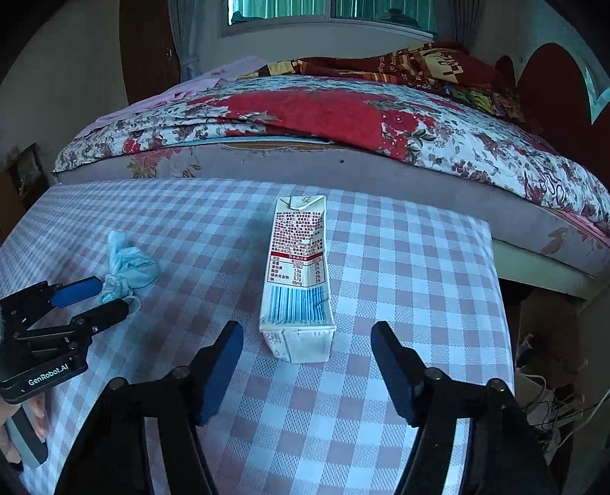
Question: closest to cam between the spot at 190,404 and the milk carton @ 297,283?
Answer: the spot at 190,404

Question: is the camera less than 91 millimetres away from the spot at 455,361
Answer: no

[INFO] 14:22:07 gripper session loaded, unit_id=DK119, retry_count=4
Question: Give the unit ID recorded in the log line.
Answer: The unit ID in the log line is DK119.

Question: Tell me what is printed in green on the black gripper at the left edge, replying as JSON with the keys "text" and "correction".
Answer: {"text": "GenRobot.ai", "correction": "The lettering is white, not green."}

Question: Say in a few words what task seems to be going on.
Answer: Gripping or handling a carton

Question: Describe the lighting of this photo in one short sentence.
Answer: The room is dimly lit with a cool tint, and the corners of the photo are dark.

